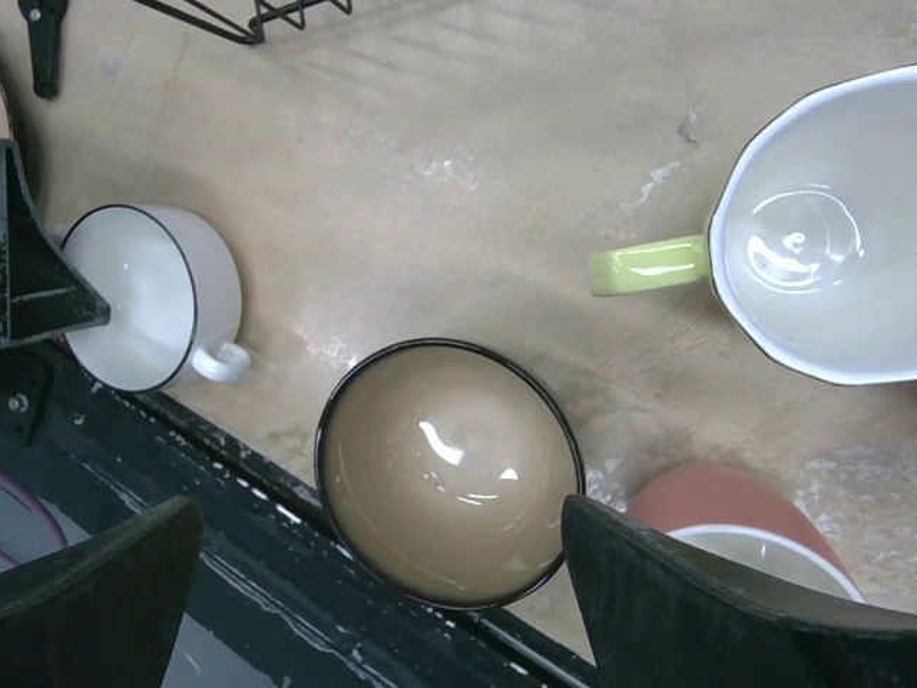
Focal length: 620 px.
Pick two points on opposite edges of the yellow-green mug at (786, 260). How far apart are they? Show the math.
Real size ≈ 7.0 cm
Opposite edges: (786, 109), (786, 366)
Apparent size = 366 − 109 = 257 px
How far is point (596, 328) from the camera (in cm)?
30.3
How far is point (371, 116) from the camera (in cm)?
33.3
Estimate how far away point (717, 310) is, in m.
0.281
